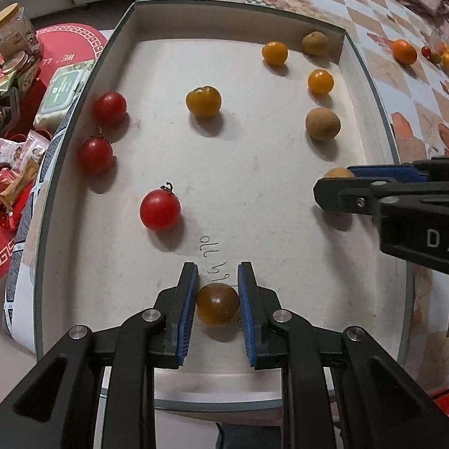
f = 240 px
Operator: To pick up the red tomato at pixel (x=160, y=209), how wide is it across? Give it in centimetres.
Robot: 2.2
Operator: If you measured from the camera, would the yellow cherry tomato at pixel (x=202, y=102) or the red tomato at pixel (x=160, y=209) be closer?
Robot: red tomato
